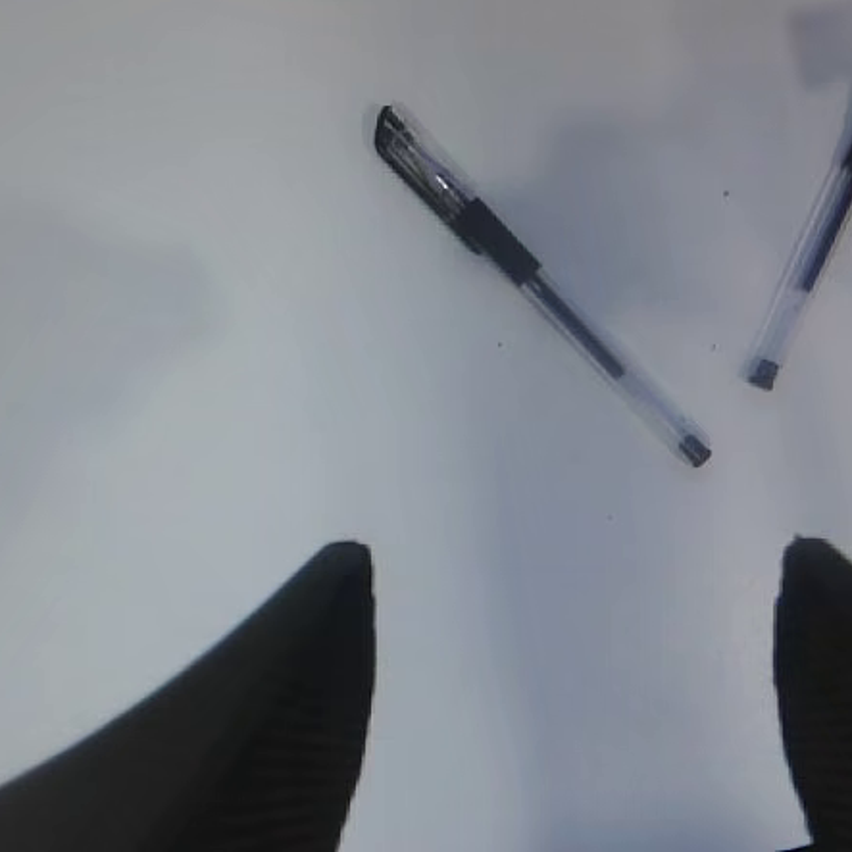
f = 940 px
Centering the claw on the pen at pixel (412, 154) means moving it 2.0 inches left and 1.0 inches up.
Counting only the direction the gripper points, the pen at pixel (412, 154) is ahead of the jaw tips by 7.9 inches.
